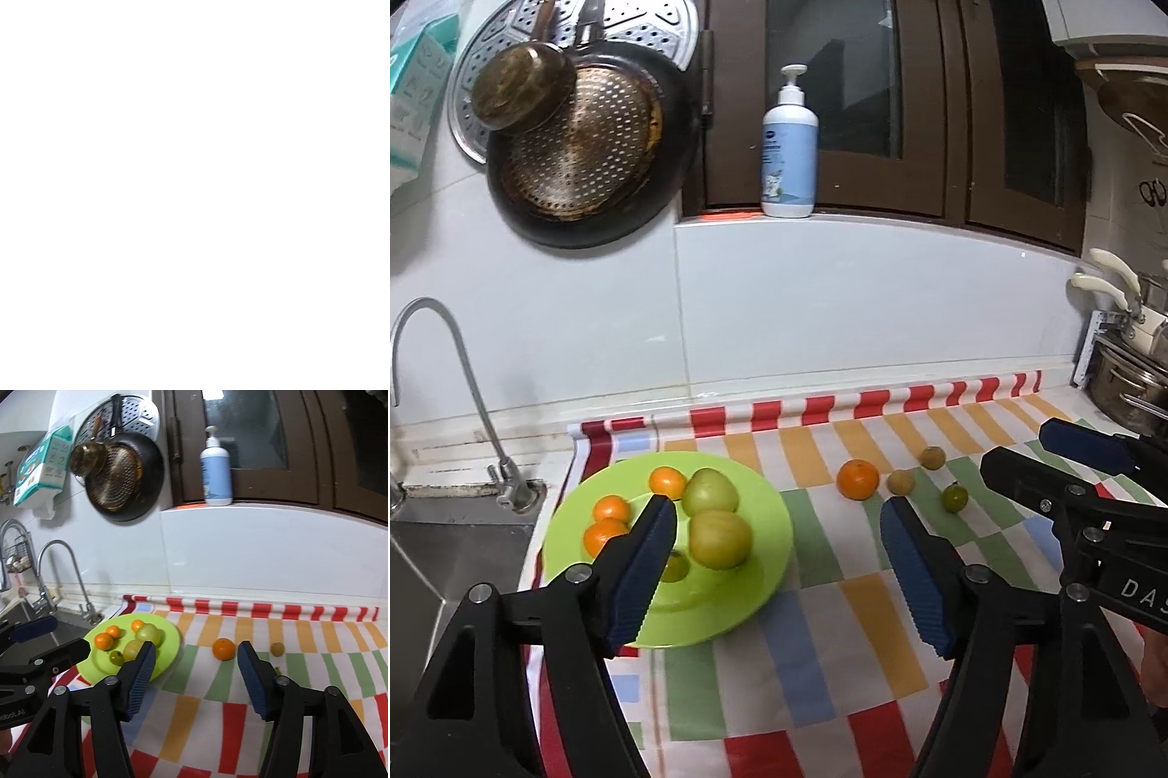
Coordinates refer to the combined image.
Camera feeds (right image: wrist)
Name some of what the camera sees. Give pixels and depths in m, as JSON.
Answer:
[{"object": "green plate", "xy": [759, 574], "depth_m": 0.254}, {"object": "striped cloth", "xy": [841, 647], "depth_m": 0.210}]

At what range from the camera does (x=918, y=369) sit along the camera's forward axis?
1.602ft

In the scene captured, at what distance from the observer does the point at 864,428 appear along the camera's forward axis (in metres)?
0.453

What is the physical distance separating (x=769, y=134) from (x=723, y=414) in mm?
322

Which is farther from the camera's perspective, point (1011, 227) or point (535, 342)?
point (1011, 227)

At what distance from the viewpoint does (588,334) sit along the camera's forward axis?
14.59 inches

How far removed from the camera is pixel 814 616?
0.765ft

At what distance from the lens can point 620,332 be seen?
0.379 metres

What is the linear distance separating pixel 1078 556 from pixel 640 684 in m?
0.257

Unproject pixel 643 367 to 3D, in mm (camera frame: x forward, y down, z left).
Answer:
(405, -26, 156)

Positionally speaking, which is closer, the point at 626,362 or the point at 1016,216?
the point at 626,362

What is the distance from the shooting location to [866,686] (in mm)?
181

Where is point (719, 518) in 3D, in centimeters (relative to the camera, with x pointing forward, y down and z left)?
(26.1, 9.7, 4.5)

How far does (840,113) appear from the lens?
37.8 cm

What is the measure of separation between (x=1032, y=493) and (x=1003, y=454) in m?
0.023

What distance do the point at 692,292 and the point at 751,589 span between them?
295 mm

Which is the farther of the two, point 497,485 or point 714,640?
point 497,485

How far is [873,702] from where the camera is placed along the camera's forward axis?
16.9 centimetres
